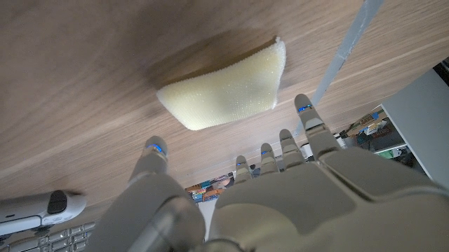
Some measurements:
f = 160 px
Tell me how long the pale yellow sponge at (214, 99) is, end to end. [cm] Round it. about 11 cm
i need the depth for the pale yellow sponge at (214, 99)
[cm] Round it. about 14 cm
